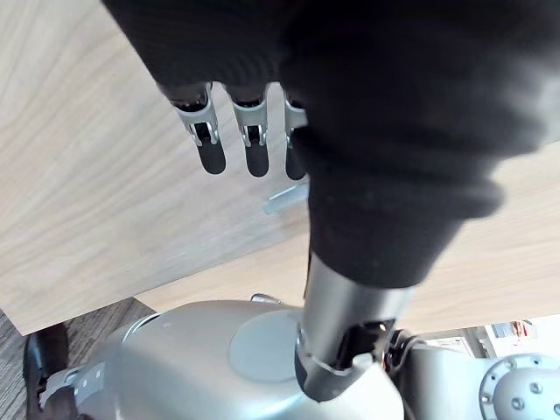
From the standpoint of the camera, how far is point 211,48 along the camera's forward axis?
0.204 ft

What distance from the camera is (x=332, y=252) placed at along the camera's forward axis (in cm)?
7.1

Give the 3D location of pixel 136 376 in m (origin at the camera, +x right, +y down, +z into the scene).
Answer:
(-0.118, 0.125, 0.207)

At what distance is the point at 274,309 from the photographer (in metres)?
0.207

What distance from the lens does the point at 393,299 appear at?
0.076 meters

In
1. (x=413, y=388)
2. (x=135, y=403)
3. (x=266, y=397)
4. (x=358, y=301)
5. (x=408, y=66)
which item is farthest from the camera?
(x=413, y=388)

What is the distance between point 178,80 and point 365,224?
68mm

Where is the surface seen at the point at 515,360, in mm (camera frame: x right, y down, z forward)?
(206, 130, 238)

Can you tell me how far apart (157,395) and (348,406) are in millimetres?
132

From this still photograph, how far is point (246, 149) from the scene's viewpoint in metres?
0.190

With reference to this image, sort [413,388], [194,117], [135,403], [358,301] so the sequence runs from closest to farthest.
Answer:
[358,301] → [194,117] → [135,403] → [413,388]

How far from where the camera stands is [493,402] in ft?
0.734

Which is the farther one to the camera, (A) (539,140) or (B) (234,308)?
(B) (234,308)

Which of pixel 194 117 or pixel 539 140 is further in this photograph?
pixel 194 117

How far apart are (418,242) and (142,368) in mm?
234

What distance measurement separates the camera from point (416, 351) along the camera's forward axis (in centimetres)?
24.8

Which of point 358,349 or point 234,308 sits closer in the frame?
point 358,349

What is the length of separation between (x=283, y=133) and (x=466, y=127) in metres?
0.220

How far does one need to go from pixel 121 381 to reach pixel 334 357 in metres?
0.213

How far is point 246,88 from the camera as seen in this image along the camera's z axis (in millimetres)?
121

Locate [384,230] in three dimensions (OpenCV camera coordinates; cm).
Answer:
(2.2, 0.3, 6.0)

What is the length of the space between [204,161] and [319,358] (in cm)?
14.6

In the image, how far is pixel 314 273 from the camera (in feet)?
0.271
